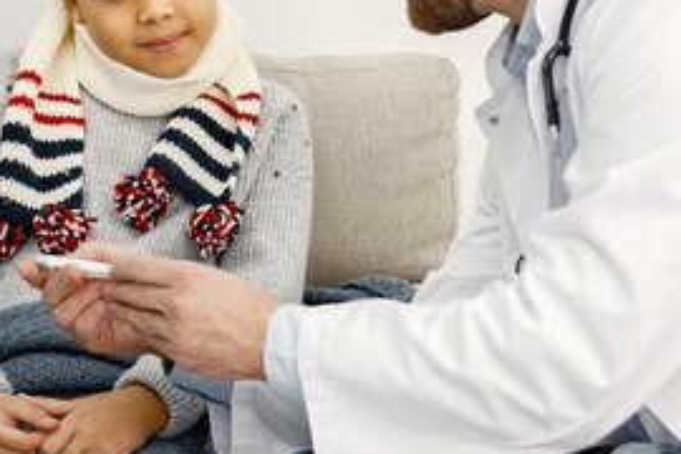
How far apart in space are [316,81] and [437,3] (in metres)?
0.63

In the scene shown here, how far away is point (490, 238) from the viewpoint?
159 cm

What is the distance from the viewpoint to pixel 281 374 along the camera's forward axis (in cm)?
122

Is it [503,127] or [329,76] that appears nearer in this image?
[503,127]

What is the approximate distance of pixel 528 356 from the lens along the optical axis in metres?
1.11

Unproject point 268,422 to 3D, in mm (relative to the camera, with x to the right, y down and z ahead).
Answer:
(-72, 198, 1484)

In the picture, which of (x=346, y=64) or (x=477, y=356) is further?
(x=346, y=64)

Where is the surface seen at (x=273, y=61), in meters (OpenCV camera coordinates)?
(-0.10, -0.24, 2.12)

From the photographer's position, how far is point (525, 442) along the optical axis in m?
1.14

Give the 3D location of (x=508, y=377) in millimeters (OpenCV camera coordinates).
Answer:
(132, 117, 1126)

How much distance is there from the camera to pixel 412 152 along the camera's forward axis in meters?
2.07

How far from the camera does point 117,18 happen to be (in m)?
1.81

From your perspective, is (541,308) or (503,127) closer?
(541,308)

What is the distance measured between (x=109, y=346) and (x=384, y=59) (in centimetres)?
86

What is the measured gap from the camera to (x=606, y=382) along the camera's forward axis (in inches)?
43.4

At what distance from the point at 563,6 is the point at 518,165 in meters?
0.20

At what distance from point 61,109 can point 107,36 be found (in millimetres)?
108

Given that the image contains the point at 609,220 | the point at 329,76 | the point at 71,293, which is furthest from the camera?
the point at 329,76

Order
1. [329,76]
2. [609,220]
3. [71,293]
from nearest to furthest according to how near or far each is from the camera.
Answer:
[609,220]
[71,293]
[329,76]

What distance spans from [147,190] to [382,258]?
42 cm

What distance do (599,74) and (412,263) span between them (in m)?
0.93

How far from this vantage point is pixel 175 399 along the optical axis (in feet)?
5.50

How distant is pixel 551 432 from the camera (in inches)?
44.6
